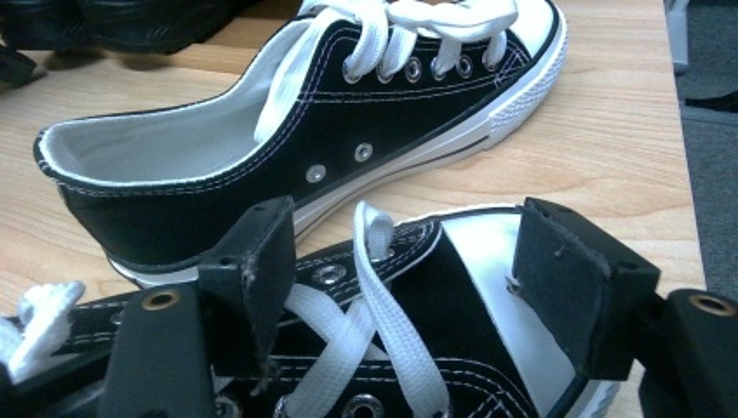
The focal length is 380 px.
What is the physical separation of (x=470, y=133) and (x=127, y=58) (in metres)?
0.32

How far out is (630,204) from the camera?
0.17m

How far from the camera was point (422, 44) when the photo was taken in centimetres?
15.3

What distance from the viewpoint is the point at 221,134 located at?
164 mm

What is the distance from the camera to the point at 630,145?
0.20 meters

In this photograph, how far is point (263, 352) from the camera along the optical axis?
0.07 meters

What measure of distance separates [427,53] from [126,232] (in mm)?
131

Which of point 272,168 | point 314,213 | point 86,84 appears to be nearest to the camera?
point 272,168

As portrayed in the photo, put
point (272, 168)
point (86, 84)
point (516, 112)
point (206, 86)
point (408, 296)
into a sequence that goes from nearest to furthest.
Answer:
point (408, 296) < point (272, 168) < point (516, 112) < point (206, 86) < point (86, 84)

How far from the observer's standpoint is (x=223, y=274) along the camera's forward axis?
0.221 feet

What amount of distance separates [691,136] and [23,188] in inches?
52.05

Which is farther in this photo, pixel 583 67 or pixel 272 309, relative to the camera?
pixel 583 67

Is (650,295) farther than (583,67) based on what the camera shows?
No

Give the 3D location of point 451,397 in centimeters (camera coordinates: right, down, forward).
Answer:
(2.1, 4.7, 9.3)

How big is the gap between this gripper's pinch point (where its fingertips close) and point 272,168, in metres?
0.06

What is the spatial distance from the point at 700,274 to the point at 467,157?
10.9 centimetres

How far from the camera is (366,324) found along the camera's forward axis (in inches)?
3.96

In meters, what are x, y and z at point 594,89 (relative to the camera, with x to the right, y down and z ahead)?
(0.137, -0.072, 0.227)

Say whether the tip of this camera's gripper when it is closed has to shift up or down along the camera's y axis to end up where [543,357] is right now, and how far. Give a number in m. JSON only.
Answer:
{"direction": "down", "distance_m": 0.028}

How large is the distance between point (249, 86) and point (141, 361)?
0.13 metres

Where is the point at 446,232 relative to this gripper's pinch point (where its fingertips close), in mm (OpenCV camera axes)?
(16, 1, 9)

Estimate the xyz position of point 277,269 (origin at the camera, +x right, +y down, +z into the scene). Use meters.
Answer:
(-0.020, 0.013, 0.084)

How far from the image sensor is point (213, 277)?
68mm

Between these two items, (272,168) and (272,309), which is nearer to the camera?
(272,309)

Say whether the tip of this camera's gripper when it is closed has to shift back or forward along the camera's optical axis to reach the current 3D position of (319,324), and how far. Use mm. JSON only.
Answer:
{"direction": "back", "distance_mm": 21}

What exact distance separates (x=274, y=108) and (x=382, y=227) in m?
0.07

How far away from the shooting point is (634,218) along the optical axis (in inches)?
6.61
